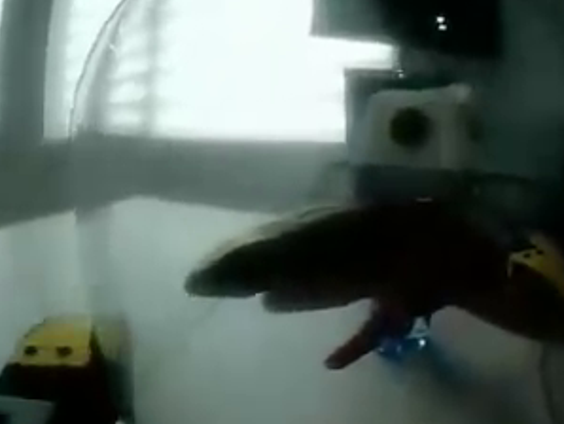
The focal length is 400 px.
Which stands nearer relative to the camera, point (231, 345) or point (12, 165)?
point (231, 345)

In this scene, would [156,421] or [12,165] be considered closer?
[156,421]

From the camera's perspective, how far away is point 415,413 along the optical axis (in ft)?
0.97

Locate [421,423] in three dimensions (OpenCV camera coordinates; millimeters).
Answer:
(104, 178, 282)

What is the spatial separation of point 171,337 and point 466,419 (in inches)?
12.52

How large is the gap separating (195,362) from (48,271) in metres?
0.37

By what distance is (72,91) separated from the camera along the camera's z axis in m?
1.74

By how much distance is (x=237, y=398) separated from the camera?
332 mm

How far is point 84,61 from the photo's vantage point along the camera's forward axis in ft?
5.56

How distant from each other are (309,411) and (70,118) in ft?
6.23

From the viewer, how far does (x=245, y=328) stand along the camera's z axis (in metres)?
0.47

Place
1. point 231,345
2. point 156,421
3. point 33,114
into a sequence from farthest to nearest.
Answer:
1. point 33,114
2. point 231,345
3. point 156,421

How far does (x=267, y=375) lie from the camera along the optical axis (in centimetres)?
36.9

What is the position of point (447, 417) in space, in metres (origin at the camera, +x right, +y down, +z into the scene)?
(0.128, 0.178, 0.283)

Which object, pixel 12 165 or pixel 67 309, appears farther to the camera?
pixel 12 165

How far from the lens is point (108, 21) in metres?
1.63

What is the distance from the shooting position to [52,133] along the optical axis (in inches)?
71.36

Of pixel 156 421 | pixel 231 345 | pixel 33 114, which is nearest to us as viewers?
pixel 156 421

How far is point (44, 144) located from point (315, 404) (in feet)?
6.70

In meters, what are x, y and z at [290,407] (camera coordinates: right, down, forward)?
(0.001, 0.171, 0.319)

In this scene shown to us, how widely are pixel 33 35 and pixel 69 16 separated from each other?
0.32 meters

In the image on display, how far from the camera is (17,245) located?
27.55 inches

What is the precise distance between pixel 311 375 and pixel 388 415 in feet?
0.30
